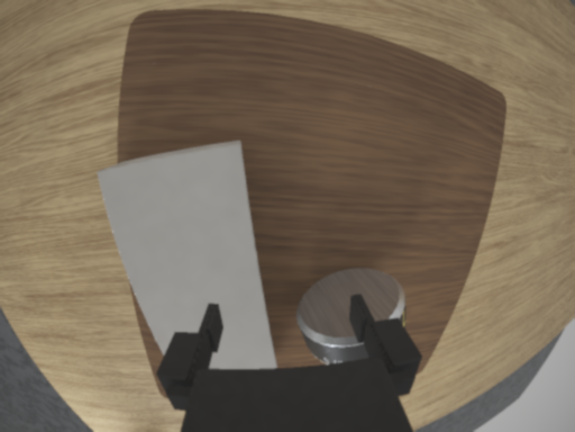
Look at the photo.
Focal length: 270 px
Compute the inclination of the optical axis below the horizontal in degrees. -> 69
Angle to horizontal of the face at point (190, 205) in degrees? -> 0
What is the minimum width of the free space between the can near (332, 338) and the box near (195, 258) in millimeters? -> 21
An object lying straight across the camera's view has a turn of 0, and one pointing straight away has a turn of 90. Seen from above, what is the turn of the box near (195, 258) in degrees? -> 84
